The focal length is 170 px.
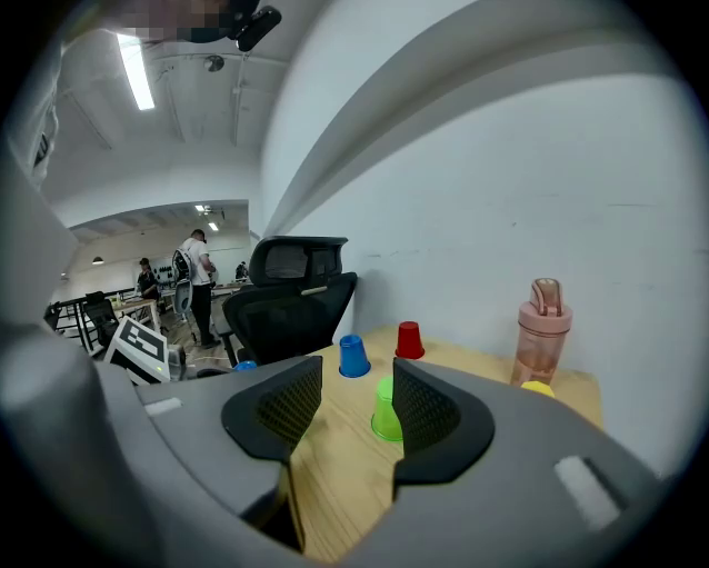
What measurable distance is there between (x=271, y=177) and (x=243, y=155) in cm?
157.1

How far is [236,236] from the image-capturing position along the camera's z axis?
13.225ft

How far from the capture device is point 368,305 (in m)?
0.709

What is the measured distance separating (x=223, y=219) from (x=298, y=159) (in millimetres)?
4627

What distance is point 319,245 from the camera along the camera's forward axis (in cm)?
47.0

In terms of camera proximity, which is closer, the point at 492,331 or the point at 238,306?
the point at 492,331

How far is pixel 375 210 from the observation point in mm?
587

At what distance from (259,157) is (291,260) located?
2.968 m

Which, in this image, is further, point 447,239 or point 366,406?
point 447,239

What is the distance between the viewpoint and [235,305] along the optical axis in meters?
0.401

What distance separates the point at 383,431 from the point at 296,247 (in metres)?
0.459

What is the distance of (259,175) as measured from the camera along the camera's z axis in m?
2.196

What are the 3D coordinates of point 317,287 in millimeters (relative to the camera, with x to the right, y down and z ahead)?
(-118, 11, 521)

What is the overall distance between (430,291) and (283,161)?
1.243 metres

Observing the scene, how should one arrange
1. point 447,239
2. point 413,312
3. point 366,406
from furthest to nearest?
point 413,312, point 447,239, point 366,406

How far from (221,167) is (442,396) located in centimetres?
331.8

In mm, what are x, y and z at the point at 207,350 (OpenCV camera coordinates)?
(-1913, 886, 1698)

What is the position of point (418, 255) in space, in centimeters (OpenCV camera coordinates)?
(19.0, -8.5, 47.4)

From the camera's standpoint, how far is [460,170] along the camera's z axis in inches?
12.53

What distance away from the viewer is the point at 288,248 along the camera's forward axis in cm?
45.0

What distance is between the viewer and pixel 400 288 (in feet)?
1.804

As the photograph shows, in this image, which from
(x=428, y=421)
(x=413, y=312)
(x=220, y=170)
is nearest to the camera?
(x=428, y=421)

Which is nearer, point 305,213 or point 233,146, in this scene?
point 305,213
